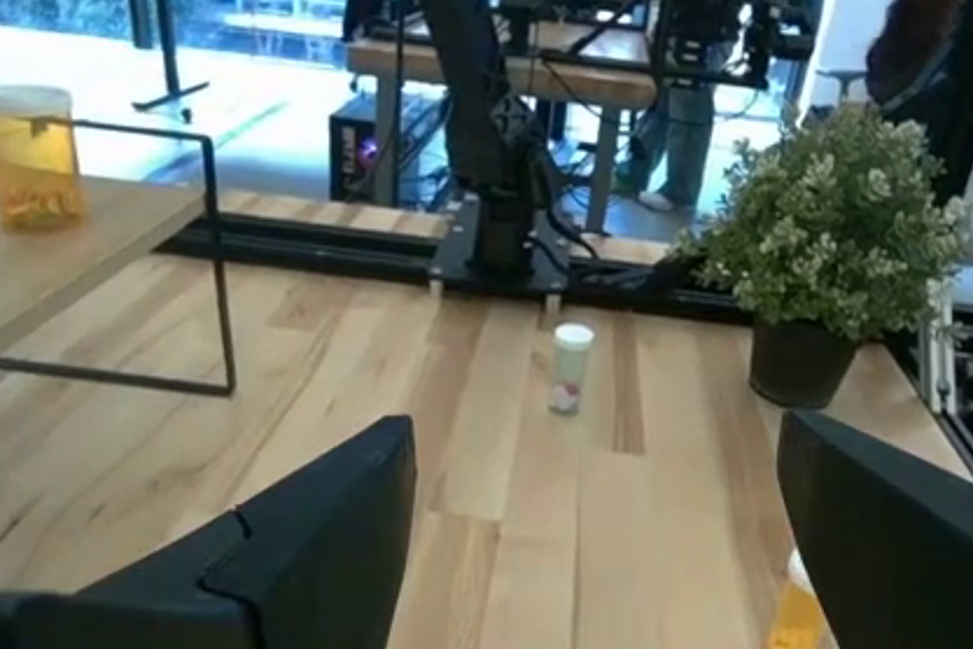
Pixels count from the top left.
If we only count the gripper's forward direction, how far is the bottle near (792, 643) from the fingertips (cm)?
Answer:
19.2 centimetres
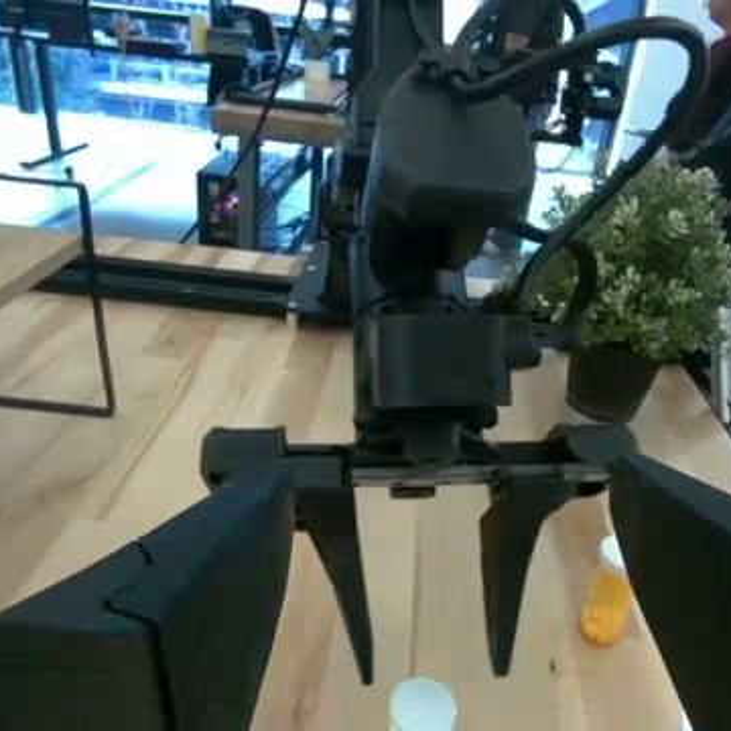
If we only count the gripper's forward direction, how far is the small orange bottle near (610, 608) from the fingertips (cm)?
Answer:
20.1 centimetres
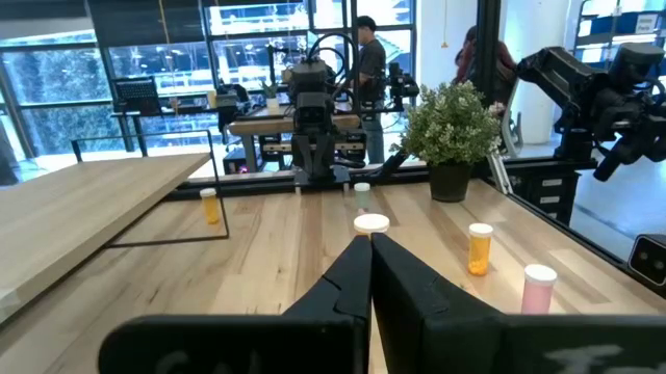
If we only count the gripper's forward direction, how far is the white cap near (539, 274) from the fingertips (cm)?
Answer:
16.9 centimetres
